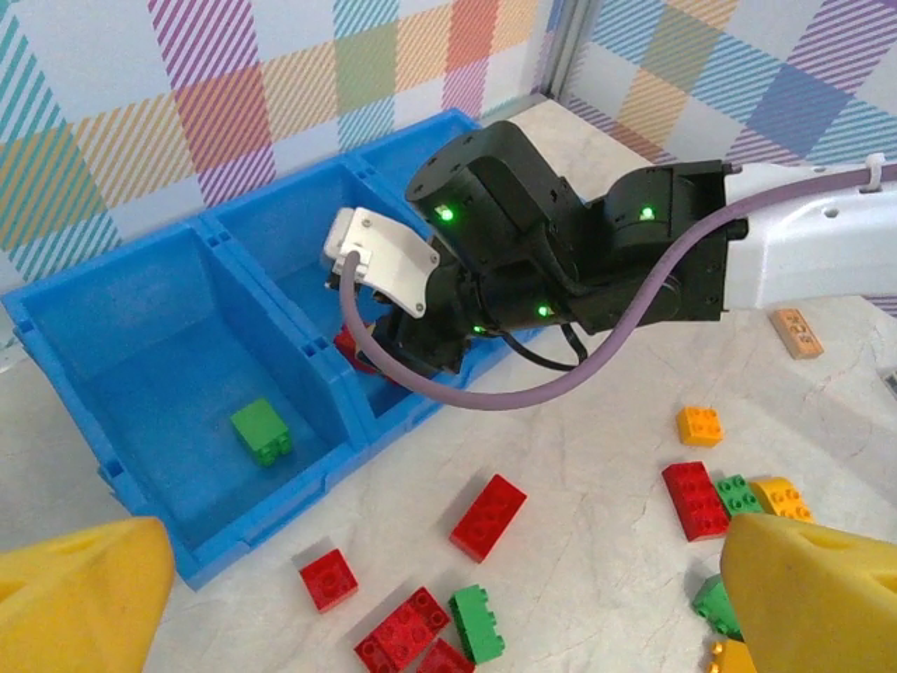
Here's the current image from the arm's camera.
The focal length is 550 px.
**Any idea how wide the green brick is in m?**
0.034 m

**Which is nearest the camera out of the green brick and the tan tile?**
The green brick

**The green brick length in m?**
0.051 m

